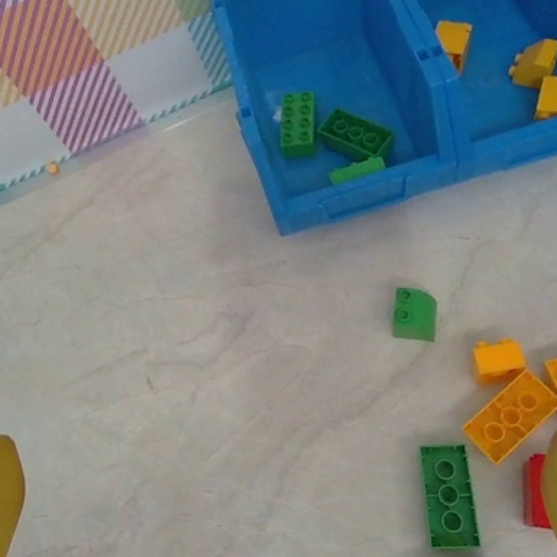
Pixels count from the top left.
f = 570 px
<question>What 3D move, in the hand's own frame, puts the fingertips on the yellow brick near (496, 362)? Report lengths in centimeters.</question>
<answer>15.4 cm to the right, then 17.2 cm down, then 25.2 cm forward</answer>
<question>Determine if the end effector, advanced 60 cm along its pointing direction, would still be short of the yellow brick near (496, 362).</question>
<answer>nope</answer>
